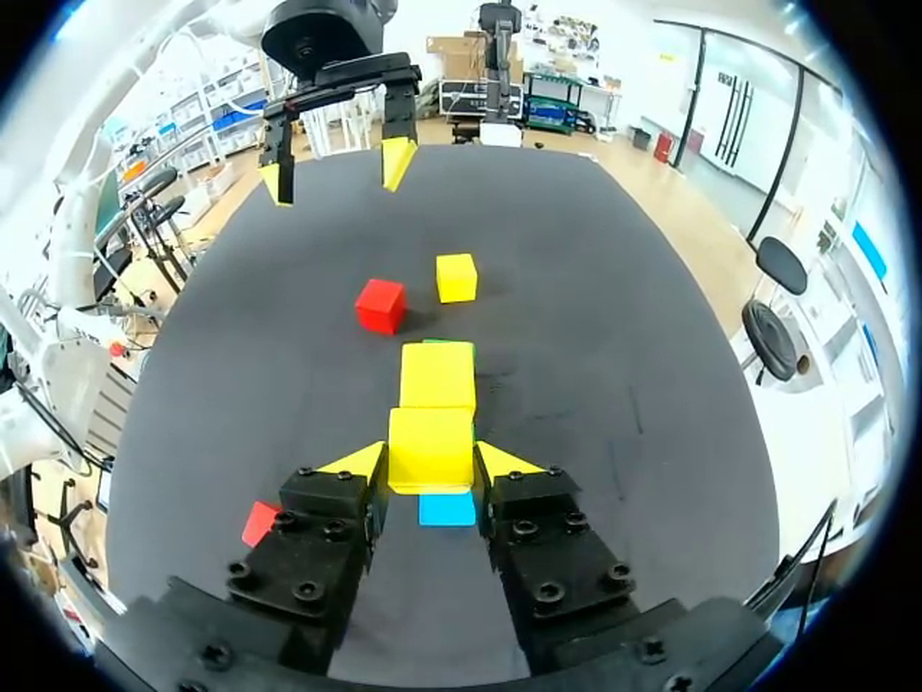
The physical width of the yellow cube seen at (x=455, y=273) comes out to 3 cm.
